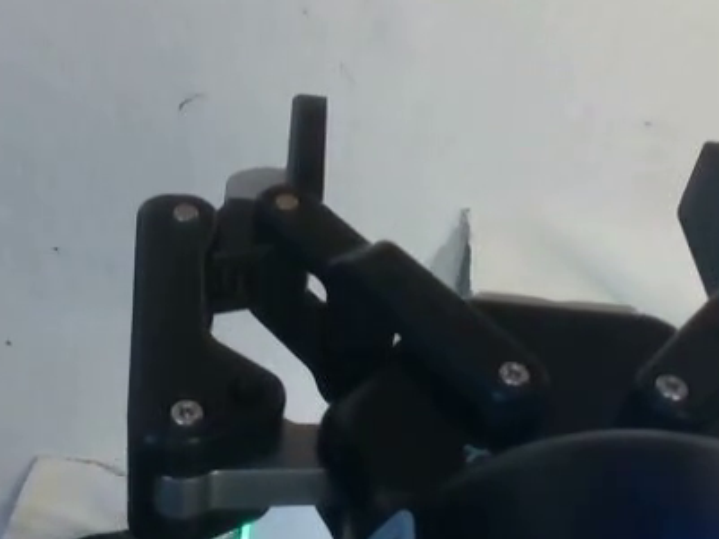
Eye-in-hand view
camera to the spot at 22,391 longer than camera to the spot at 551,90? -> Yes
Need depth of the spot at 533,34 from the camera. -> 0.504 m or so.
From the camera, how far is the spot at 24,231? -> 0.594 m or so.
